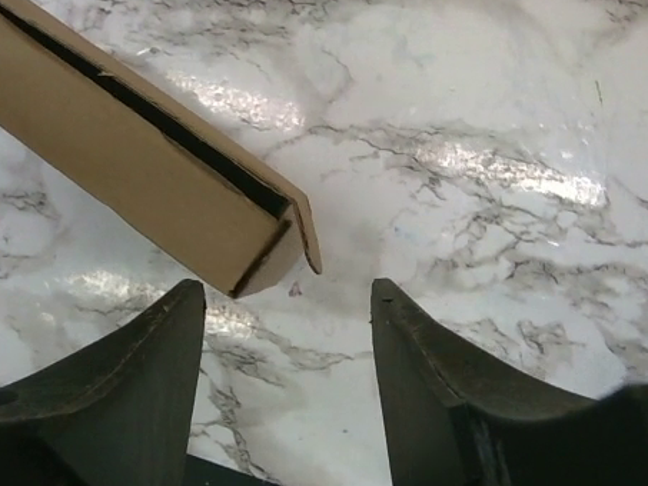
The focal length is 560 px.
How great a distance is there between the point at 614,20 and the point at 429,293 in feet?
0.563

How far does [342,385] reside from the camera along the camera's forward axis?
312 millimetres

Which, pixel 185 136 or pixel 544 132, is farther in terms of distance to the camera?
pixel 544 132

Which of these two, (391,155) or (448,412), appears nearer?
(448,412)

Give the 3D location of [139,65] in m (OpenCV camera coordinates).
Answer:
(-0.104, -0.100, 0.308)

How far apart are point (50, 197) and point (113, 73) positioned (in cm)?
16.5

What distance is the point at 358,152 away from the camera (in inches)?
11.91

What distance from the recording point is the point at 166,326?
0.109m

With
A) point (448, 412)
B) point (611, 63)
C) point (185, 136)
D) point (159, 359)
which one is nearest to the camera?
point (448, 412)

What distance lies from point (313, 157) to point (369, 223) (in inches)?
1.84

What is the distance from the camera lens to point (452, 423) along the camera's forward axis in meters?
0.065

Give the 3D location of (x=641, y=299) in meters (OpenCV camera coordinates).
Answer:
(0.166, 0.029, 0.298)

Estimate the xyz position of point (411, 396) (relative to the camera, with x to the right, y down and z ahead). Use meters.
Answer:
(0.014, 0.025, 0.091)

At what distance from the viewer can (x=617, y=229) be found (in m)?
0.296

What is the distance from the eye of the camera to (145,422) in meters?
0.094

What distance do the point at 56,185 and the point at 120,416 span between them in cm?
27.1

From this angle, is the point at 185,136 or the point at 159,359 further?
the point at 185,136

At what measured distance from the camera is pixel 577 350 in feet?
0.990

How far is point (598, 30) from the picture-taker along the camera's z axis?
0.289m

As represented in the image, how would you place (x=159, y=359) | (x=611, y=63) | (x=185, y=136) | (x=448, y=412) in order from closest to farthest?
(x=448, y=412), (x=159, y=359), (x=185, y=136), (x=611, y=63)

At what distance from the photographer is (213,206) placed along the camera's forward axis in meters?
0.186

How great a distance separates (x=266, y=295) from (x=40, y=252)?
134mm

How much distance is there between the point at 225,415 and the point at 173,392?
0.216 m
